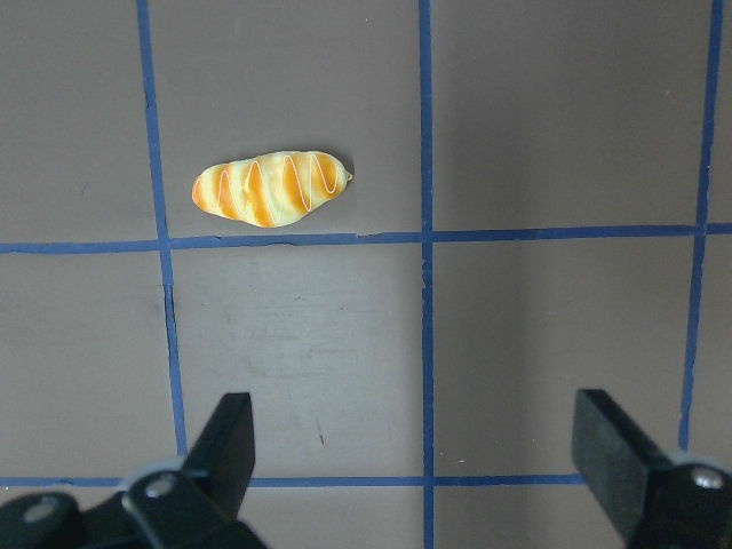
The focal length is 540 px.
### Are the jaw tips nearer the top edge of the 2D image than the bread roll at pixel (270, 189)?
Nope

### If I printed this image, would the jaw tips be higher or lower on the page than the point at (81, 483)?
Higher

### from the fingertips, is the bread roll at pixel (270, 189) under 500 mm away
Yep

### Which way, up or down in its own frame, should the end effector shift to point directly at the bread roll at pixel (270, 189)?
Up

